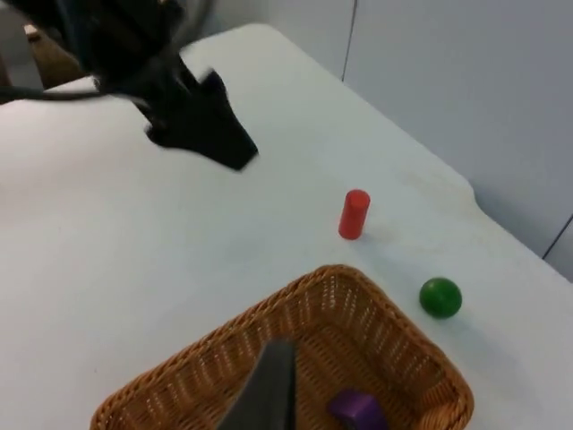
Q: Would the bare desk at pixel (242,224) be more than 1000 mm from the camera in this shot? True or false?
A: False.
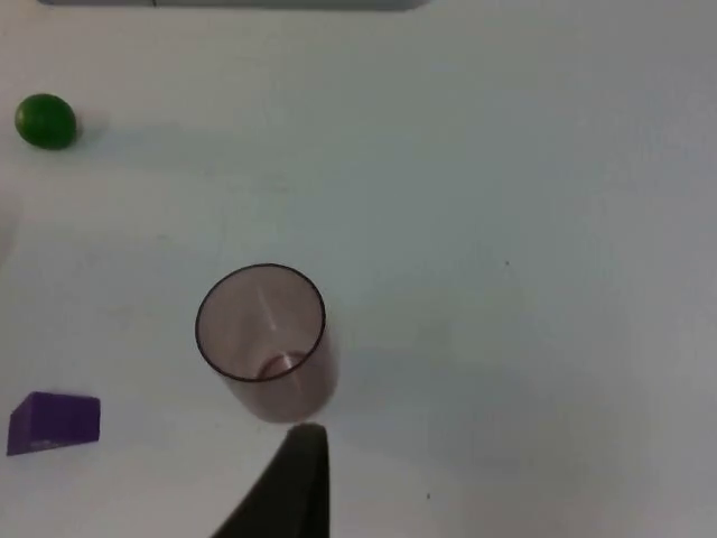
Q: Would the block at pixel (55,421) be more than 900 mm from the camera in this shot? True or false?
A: False.
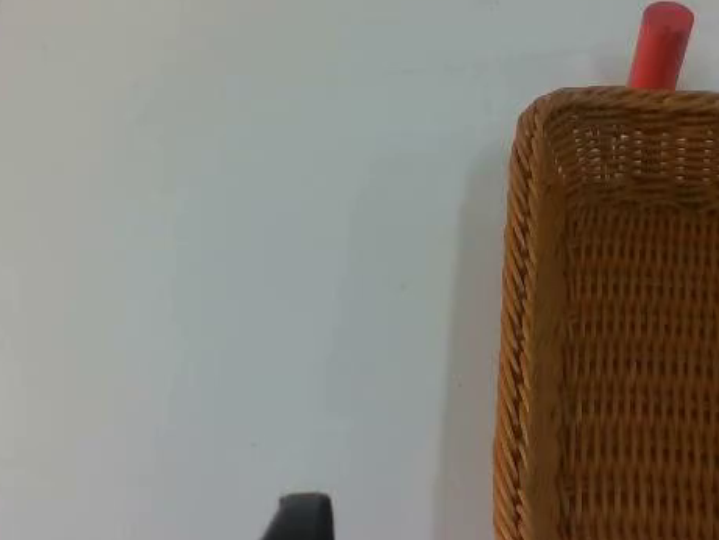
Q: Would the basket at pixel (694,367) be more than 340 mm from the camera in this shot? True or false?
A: True.
